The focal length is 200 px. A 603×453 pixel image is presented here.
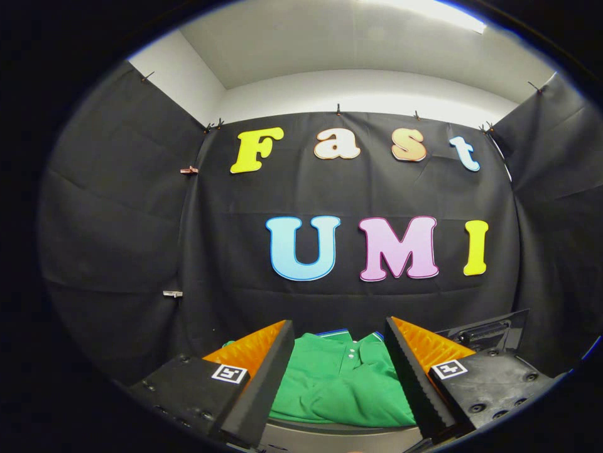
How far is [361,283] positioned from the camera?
2.593 feet

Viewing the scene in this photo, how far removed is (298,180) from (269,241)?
0.341 meters

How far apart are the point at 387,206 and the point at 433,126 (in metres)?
0.714

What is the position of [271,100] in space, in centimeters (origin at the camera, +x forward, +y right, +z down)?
(114.0, -26.2, -100.2)

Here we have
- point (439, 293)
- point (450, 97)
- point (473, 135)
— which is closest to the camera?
point (439, 293)

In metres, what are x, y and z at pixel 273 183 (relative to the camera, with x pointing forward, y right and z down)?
(0.927, -0.136, -0.229)

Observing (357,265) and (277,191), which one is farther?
(277,191)

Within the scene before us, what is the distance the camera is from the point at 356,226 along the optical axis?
84.3cm

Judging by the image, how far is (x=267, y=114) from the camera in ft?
3.614

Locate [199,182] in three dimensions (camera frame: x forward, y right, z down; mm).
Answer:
(992, -577, -275)

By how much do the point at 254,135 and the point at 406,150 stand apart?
2.695 feet

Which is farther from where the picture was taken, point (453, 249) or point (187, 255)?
point (187, 255)

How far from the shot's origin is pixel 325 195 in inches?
35.01

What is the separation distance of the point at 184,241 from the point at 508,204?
5.850 ft

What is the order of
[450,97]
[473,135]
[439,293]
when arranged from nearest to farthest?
[439,293], [473,135], [450,97]

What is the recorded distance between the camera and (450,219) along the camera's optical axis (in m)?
0.765

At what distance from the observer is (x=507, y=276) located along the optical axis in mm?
617

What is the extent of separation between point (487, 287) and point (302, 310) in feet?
3.087

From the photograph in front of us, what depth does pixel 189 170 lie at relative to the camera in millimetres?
931

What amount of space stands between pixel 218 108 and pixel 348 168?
1236mm

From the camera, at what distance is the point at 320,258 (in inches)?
32.94

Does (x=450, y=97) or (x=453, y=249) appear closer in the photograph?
(x=453, y=249)

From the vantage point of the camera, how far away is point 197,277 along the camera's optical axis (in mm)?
858
